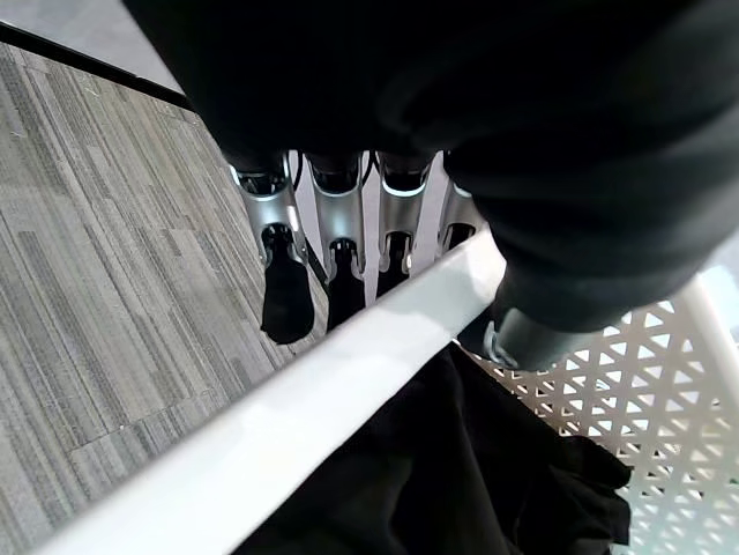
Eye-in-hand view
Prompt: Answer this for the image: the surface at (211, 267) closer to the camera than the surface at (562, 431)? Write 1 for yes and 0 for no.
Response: 0

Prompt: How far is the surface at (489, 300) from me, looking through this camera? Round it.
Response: 12 cm

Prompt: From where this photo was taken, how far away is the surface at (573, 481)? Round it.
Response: 19 cm

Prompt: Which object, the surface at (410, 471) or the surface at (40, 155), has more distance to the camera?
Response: the surface at (40, 155)

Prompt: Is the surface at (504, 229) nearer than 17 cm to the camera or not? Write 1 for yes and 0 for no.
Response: 1

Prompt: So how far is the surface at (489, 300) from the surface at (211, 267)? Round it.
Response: 102 cm

